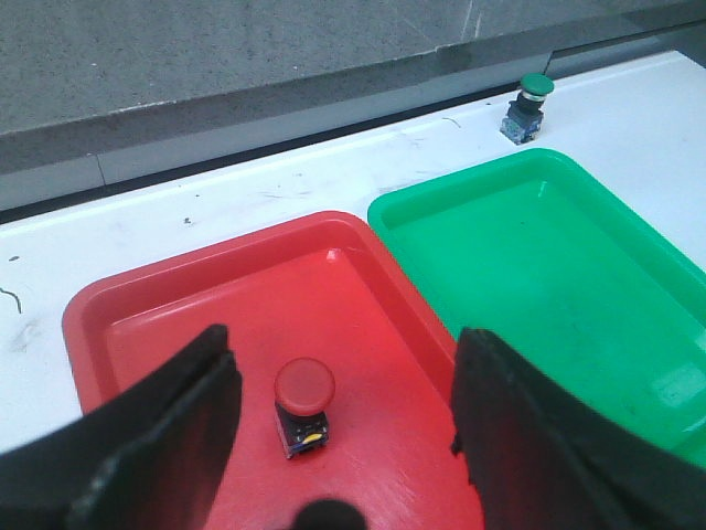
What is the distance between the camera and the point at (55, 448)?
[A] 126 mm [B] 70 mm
B
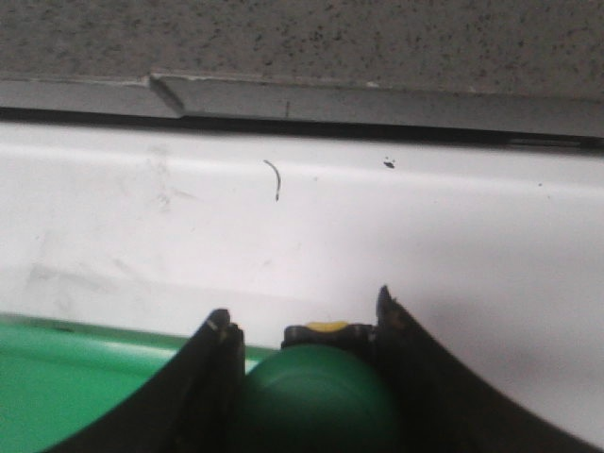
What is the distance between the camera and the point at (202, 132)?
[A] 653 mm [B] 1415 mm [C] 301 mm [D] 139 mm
C
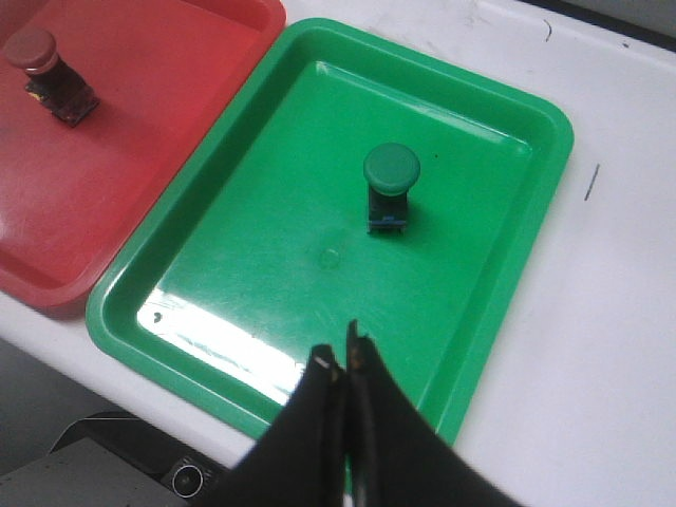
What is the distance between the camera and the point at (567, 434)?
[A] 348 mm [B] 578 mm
A
